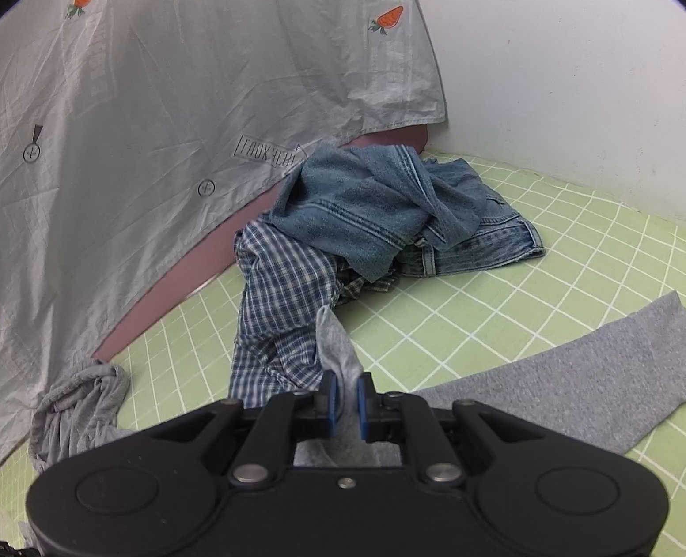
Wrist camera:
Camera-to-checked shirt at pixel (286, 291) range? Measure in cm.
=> 29.5
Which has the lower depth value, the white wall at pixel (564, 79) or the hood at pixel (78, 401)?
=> white wall
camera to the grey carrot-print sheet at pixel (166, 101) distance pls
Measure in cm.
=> 37.6
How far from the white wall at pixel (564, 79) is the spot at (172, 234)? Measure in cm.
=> 61.8
